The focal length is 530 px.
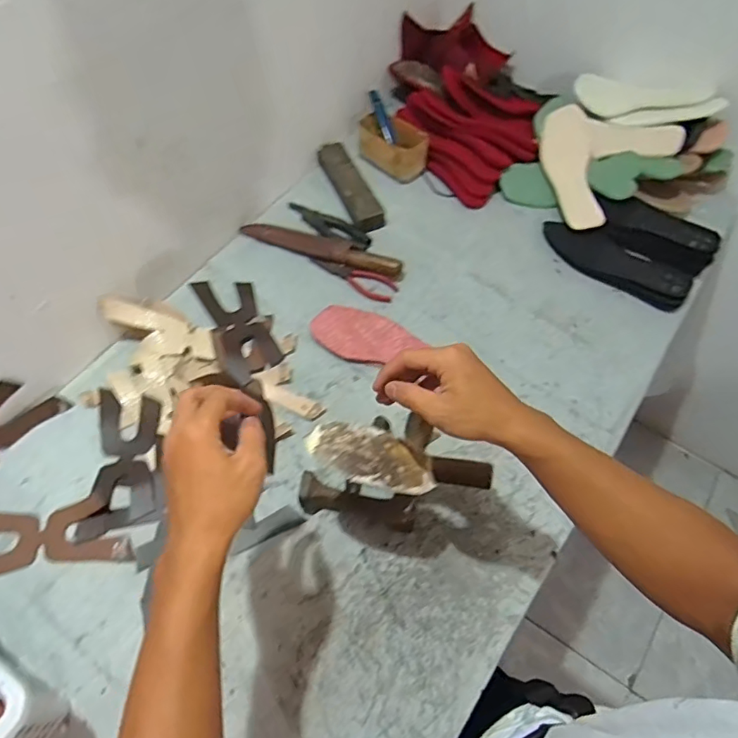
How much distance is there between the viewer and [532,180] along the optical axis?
994mm

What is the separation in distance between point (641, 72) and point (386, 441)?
31.98 inches

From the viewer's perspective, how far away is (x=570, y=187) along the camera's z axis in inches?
37.86

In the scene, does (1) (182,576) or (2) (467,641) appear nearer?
(1) (182,576)

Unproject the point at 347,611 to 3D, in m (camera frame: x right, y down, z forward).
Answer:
(-0.026, 0.293, 0.607)

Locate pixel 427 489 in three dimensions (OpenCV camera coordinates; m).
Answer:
(0.059, 0.125, 0.527)

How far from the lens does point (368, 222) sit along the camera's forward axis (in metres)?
0.93

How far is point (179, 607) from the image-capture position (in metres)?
0.33

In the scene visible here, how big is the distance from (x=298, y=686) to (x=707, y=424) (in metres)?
1.32

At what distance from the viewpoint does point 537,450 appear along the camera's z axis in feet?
1.38

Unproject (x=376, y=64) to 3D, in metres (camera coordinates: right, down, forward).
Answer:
(0.013, -0.536, 1.011)

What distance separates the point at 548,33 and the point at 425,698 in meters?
1.13

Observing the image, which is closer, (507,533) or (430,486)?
(430,486)

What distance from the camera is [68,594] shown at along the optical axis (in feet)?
1.97

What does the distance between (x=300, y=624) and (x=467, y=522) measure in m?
0.24

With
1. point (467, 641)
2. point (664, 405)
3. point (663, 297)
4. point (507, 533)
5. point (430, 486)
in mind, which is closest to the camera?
point (430, 486)

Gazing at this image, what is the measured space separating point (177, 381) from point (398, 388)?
41.5cm

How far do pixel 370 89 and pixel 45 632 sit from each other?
99.6 centimetres

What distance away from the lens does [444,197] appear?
993 mm

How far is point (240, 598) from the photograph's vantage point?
0.60 m

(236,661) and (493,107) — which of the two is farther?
(493,107)

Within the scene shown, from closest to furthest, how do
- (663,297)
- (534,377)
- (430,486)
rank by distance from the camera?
(430,486)
(534,377)
(663,297)

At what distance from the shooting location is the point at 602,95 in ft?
3.29
